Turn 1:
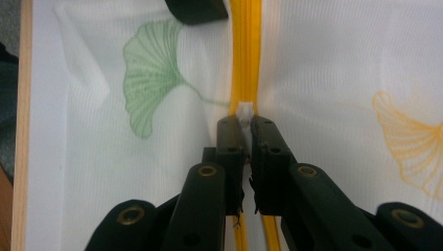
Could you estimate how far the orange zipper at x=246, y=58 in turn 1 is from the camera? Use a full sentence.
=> Looking through the camera, the orange zipper at x=246, y=58 in turn 1 is about 10.5 cm away.
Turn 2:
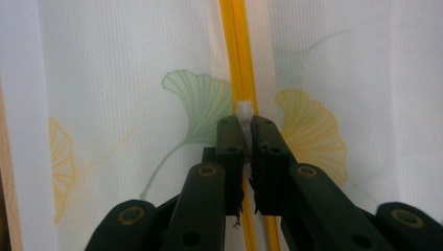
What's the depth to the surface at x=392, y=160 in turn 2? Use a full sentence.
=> Relative to the camera, the surface at x=392, y=160 in turn 2 sits at a depth of 12.9 cm.
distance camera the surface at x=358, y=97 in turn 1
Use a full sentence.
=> The depth of the surface at x=358, y=97 in turn 1 is 12.8 cm.
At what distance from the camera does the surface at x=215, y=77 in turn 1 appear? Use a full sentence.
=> The camera is separated from the surface at x=215, y=77 in turn 1 by 10.9 cm.
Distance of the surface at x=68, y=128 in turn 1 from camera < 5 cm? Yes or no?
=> No
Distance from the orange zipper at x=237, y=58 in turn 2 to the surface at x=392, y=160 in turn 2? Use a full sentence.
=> distance from the surface at x=392, y=160 in turn 2 to the orange zipper at x=237, y=58 in turn 2 is roughly 10.7 cm
